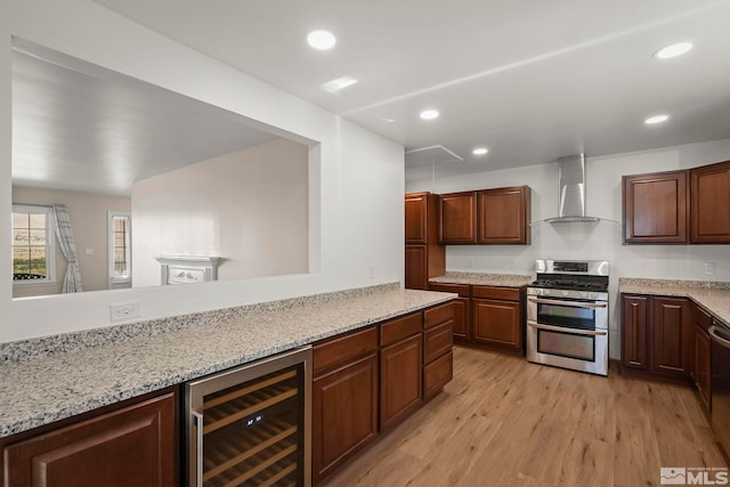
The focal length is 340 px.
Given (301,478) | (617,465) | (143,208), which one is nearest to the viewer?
(301,478)

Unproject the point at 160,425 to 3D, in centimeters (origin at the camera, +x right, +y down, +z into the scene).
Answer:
(-72, 64, 120)

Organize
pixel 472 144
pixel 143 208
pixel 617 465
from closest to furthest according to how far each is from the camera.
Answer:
1. pixel 617 465
2. pixel 472 144
3. pixel 143 208

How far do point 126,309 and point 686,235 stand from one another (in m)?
4.76

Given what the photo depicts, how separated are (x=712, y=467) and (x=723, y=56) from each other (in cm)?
245

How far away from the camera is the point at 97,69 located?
5.30 ft

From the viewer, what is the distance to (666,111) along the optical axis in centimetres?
277

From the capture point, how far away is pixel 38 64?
2.17 metres

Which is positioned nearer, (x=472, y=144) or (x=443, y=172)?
(x=472, y=144)

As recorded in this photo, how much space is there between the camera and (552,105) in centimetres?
265

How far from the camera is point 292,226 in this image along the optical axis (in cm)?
351

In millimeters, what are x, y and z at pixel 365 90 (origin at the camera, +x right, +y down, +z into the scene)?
(4, -1097, 2453)

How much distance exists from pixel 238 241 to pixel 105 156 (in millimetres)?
2210

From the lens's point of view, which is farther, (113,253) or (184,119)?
(113,253)

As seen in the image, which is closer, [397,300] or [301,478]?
[301,478]

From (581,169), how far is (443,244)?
1.95m

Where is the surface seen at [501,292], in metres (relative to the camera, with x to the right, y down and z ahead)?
(1.69, 0.61, 4.24)

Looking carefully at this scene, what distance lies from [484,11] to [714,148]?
3.66 m

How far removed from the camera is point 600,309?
3.61m

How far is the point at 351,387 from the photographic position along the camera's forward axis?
2.01 meters

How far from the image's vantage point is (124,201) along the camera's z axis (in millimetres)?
8445

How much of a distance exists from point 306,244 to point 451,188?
9.54 feet

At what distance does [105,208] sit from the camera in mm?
8141
